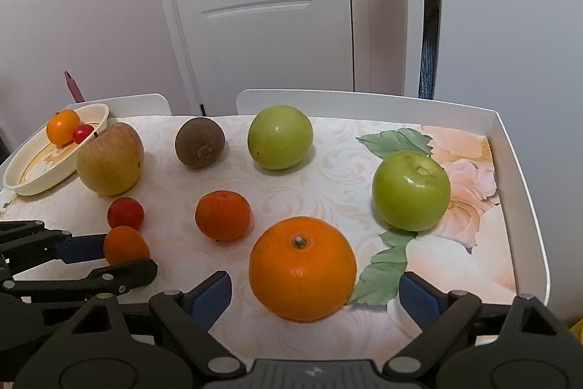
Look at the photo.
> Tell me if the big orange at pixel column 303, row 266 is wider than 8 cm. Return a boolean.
false
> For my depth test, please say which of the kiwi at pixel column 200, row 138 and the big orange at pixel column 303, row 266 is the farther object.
kiwi
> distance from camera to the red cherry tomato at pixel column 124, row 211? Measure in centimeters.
21.2
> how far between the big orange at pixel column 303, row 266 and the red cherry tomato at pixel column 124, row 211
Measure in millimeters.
162
